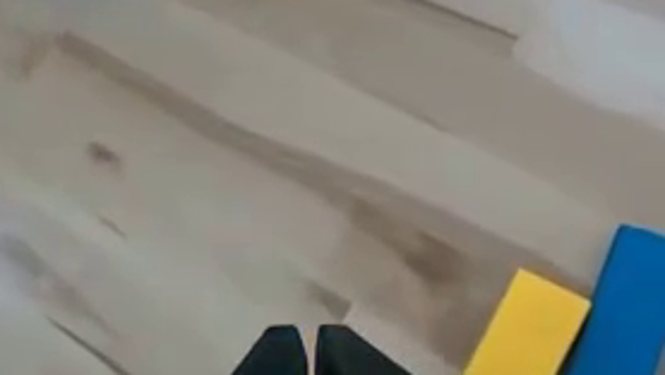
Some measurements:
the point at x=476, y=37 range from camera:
379 mm
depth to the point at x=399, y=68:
382 mm
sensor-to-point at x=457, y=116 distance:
368 mm
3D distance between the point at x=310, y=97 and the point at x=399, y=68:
44 mm
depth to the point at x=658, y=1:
368 mm
